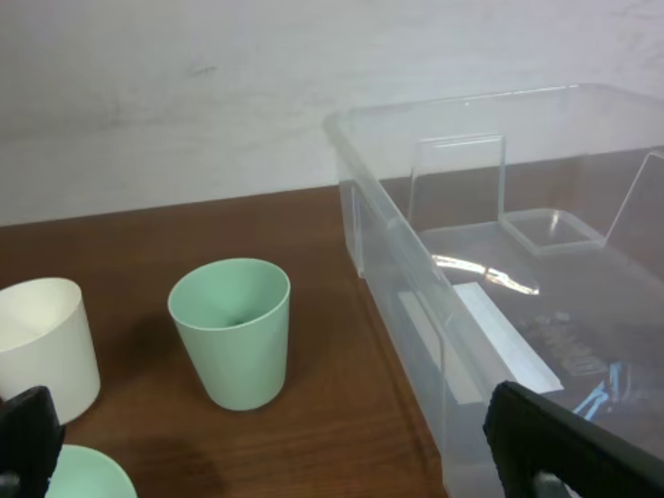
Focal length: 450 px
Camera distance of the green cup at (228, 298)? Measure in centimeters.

About 33.0cm from the camera.

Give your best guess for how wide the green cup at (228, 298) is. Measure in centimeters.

Approximately 6.6cm.

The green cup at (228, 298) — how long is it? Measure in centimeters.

Best guess, 10.1cm.

